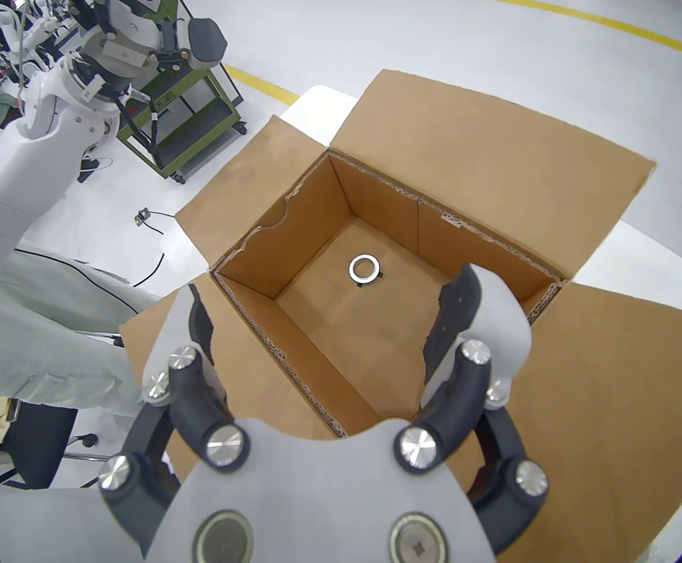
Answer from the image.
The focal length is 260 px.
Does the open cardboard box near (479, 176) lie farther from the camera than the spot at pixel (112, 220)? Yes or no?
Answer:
No
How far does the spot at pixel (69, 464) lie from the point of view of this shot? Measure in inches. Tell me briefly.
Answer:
The spot at pixel (69, 464) sits 44.7 in from the camera.
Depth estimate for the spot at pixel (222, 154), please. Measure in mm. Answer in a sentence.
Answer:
Measured from the camera, the spot at pixel (222, 154) is 1666 mm away.
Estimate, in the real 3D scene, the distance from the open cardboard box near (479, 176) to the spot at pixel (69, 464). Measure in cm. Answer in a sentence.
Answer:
The distance of the open cardboard box near (479, 176) from the spot at pixel (69, 464) is about 202.8 cm.
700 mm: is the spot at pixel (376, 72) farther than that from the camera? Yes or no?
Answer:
Yes
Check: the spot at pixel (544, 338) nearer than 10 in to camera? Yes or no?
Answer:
Yes
